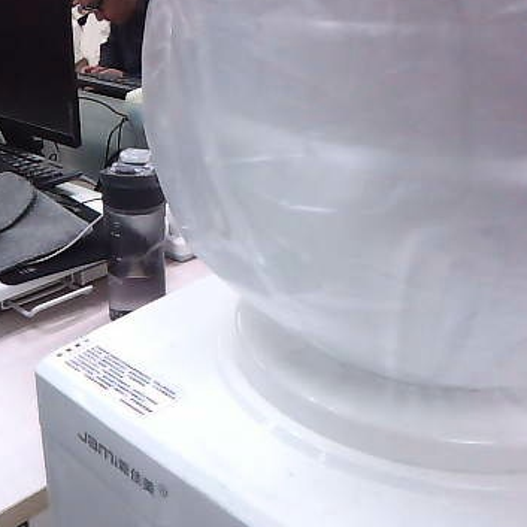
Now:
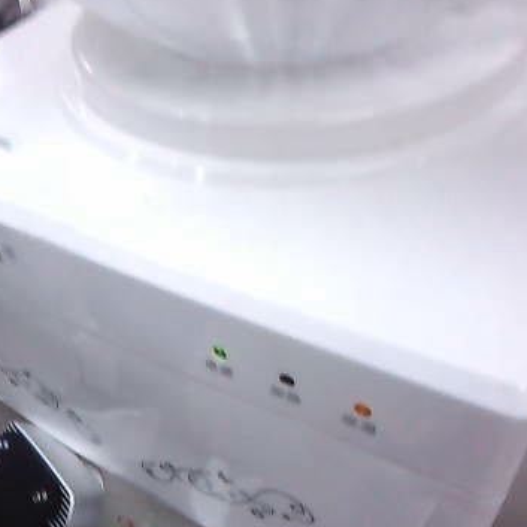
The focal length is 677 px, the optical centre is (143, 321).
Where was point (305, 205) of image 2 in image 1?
[431, 510]
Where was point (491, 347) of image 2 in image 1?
out of view
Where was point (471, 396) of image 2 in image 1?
out of view
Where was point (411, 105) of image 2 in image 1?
out of view
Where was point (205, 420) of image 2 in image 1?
out of view
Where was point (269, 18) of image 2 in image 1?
[419, 362]
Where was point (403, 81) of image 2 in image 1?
[524, 419]
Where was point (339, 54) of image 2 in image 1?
[470, 388]
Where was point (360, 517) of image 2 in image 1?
out of view
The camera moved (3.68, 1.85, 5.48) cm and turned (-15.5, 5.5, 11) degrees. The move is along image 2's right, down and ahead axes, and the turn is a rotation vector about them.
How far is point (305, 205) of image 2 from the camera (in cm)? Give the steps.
In image 1: (431, 510)
Lens distortion: small
Without the rotation = (431, 510) rotated by (15.5, -5.5, -11) degrees = (362, 272)
Parallax in y = 272 - 205 = 67 px
Pixels from centre = 272 - 321 = -49 px
Depth = (focal length * move down - pixels from centre * move ahead) / parallax = (677 * 1.85 - (-49) * 5.48) / 67 = (1252.45 - (-268.52)) / 67 = 1520.97 / 67 = 22.7 cm
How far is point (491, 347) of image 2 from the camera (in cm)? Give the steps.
In image 1: out of view, so can't triangulate
Estimated depth ~ 18.2 cm
